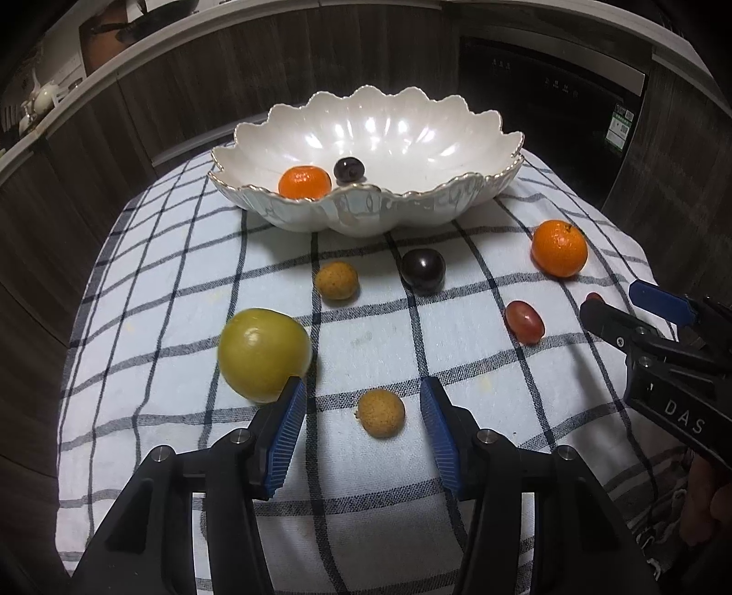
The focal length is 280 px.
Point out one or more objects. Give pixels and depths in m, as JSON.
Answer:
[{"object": "white scalloped bowl", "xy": [389, 133], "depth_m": 0.296}, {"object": "yellow-green fruit", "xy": [263, 351], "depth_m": 0.108}, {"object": "dark round fruit", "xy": [349, 170], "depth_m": 0.230}, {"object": "small tan longan", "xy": [381, 412], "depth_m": 0.119}, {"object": "checked cloth", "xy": [183, 275], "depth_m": 0.202}, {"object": "mandarin", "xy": [559, 248], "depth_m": 0.158}]

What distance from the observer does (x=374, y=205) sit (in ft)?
0.47

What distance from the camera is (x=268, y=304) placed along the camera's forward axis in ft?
0.60

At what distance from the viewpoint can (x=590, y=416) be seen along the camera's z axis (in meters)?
0.12

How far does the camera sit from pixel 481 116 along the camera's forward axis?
0.23 metres

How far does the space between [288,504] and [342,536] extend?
1.21 inches

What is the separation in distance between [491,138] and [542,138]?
0.44 meters

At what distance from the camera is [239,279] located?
0.20m

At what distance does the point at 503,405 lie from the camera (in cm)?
13.1

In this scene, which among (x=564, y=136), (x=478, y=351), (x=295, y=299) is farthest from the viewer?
(x=564, y=136)

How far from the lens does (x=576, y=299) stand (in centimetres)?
16.4

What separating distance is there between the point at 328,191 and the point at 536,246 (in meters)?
0.17

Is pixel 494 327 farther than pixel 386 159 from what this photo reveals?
No

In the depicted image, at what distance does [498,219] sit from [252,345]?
21.7 cm

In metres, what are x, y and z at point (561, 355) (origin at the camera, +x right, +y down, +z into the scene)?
(0.124, 0.027, 0.142)

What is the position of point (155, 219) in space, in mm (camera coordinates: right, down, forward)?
(-254, -113, 259)

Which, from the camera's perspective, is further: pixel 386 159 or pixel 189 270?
pixel 386 159

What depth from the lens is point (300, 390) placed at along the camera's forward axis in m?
0.11
